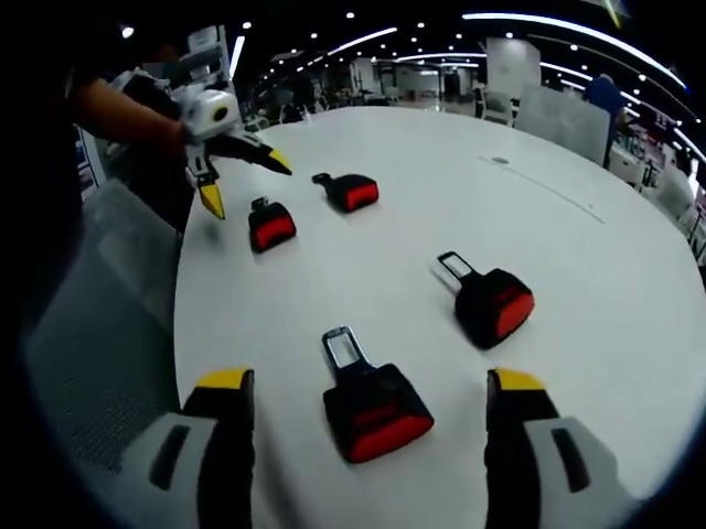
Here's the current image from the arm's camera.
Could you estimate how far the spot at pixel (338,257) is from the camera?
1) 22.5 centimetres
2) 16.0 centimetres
1) 22.5 centimetres
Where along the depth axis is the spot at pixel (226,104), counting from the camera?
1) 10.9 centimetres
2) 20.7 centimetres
2) 20.7 centimetres
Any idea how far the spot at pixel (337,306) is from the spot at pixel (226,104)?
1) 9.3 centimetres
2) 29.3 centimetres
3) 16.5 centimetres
2) 29.3 centimetres
